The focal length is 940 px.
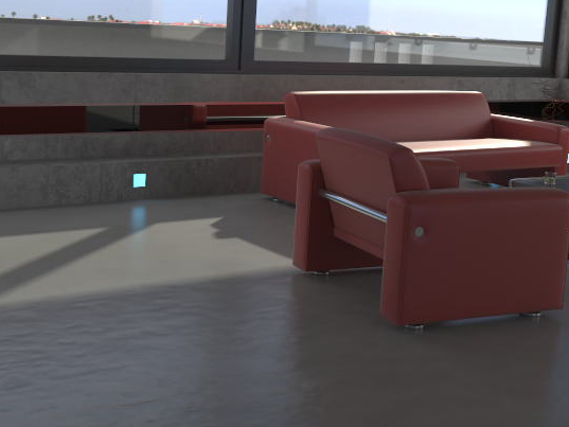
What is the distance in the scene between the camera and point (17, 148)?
23.2 feet

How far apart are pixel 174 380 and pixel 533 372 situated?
1.57 meters

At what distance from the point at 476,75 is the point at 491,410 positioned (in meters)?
6.66

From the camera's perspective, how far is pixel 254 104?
8237 mm

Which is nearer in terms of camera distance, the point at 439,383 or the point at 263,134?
the point at 439,383

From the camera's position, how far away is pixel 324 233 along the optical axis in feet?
17.7

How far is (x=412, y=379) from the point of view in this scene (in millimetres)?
3990

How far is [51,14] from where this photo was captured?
715cm

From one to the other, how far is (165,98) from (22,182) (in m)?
1.48

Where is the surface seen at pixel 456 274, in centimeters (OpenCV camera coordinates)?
(84, 30, 461)

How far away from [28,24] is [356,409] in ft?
15.2

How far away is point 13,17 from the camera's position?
6985 millimetres

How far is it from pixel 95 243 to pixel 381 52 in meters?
4.25

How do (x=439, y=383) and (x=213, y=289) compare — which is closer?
(x=439, y=383)

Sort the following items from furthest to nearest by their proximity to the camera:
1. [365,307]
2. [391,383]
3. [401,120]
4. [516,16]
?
[516,16]
[401,120]
[365,307]
[391,383]

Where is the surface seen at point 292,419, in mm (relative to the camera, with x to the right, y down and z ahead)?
(31, 762, 3536)

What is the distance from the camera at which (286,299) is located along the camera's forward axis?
16.4ft

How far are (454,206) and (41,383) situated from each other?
6.78 ft

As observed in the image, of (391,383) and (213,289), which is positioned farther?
(213,289)

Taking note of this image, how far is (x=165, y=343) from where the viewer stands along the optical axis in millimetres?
4236

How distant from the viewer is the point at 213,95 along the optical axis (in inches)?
314

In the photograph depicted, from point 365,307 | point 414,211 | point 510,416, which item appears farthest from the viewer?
point 365,307

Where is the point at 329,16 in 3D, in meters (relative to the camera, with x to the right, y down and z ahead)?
(0.42, -1.84, 8.70)
